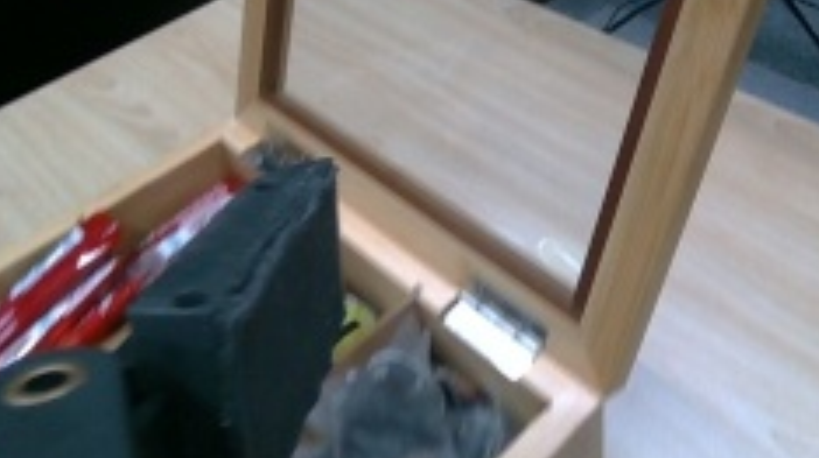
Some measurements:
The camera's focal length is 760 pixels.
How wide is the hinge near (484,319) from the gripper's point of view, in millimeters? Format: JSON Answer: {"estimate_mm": 19}
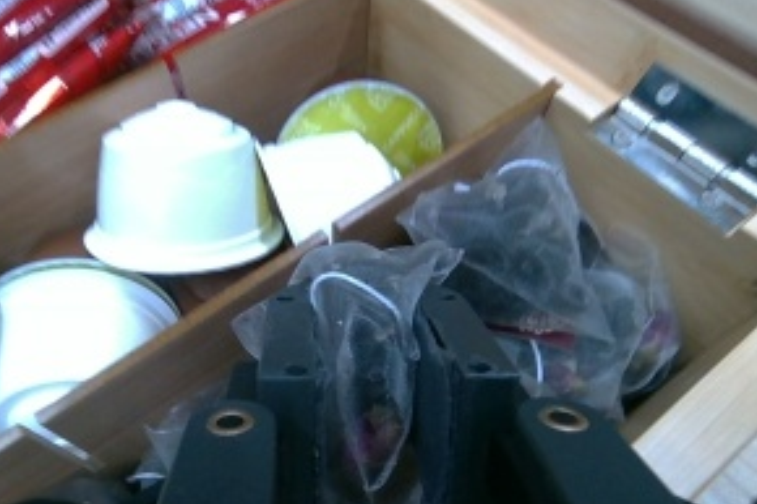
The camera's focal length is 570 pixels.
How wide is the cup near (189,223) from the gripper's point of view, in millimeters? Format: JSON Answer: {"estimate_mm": 41}
